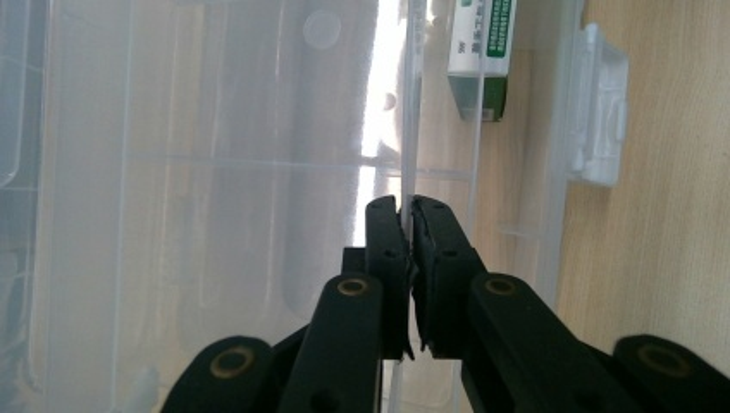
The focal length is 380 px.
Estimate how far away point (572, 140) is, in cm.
15.6
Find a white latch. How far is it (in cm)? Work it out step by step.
Position in the image: (600, 124)
Edge pixels: (594, 183), (600, 31)
Size in pixels = √((600 - 594)² + (183 - 31)²) = 152 px
Physical size ≈ 7.0 cm
Distance from the camera = focal length × physical size / size in pixels = 380 × 7.0 / 152 = 17.5 cm
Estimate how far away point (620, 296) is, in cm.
23.5
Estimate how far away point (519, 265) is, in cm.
25.4
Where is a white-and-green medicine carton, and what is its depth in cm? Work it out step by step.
Position in the image: (482, 26)
Edge pixels: (449, 54), (509, 61)
Size in pixels = √((509 - 449)² + (61 - 54)²) = 60 px
Physical size ≈ 2.7 cm
Distance from the camera = focal length × physical size / size in pixels = 380 × 2.7 / 60 = 17.1 cm
